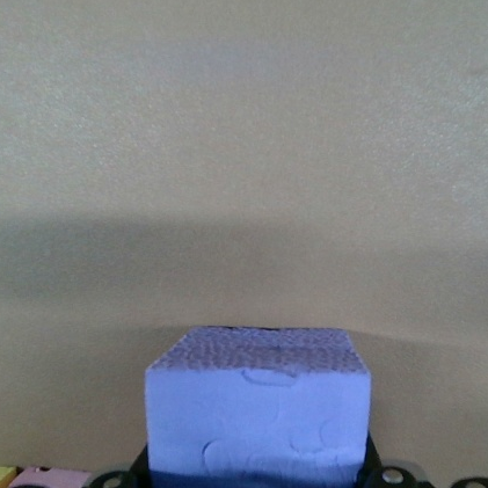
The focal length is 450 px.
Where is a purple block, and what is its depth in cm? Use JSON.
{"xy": [259, 410], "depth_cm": 11.2}
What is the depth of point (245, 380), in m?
0.112
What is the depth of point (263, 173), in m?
0.163
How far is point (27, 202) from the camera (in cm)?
16.8
